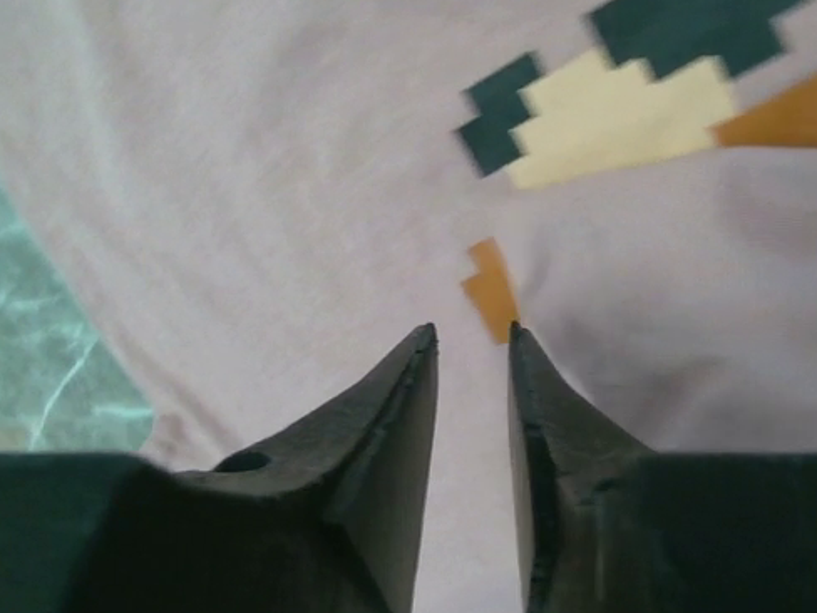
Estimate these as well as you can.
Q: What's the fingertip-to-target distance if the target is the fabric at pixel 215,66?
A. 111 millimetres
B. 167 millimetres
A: A. 111 millimetres
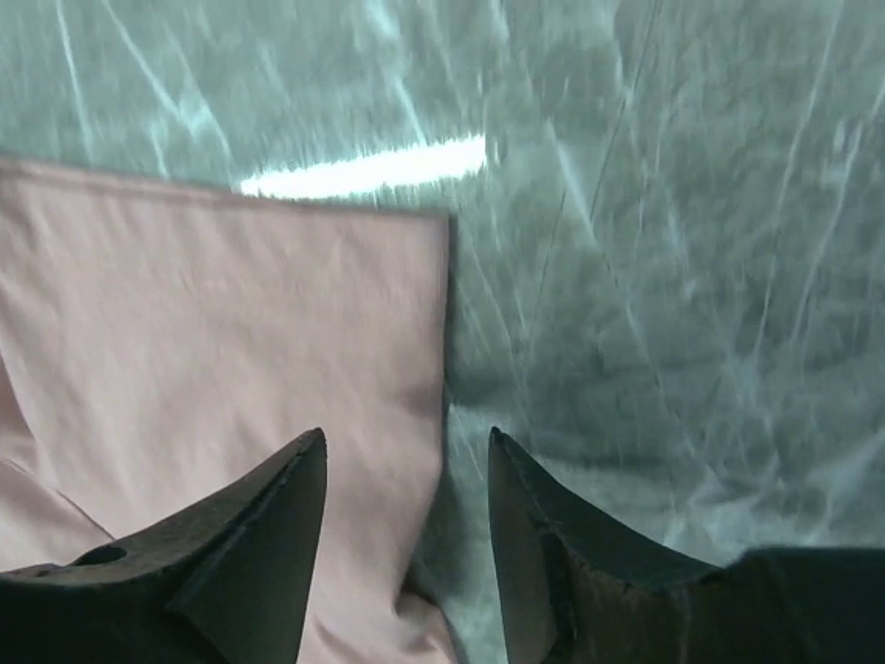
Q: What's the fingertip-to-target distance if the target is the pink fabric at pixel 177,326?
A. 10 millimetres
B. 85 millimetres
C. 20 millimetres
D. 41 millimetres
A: B. 85 millimetres
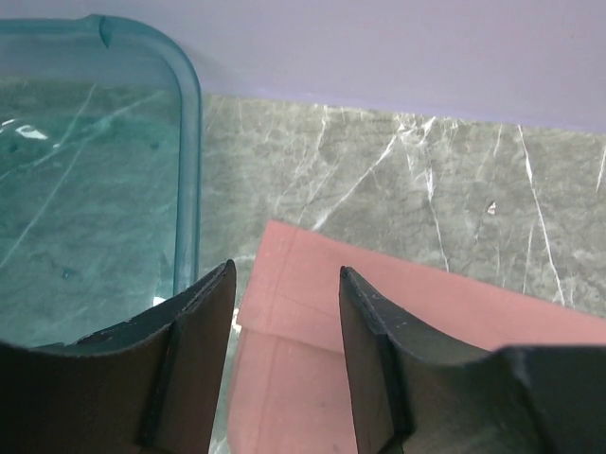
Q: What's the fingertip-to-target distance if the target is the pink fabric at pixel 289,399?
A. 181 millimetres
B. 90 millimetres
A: A. 181 millimetres
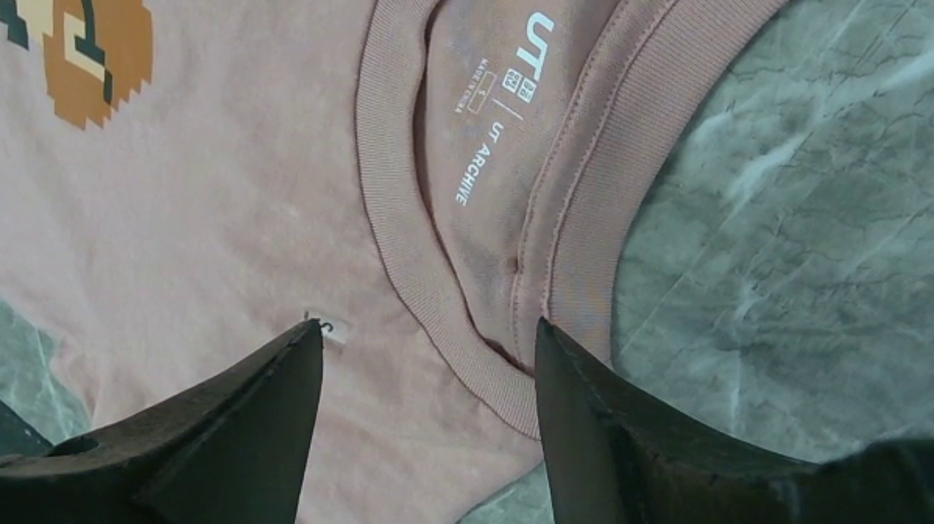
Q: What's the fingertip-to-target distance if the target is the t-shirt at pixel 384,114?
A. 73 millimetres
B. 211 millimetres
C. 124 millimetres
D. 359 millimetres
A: A. 73 millimetres
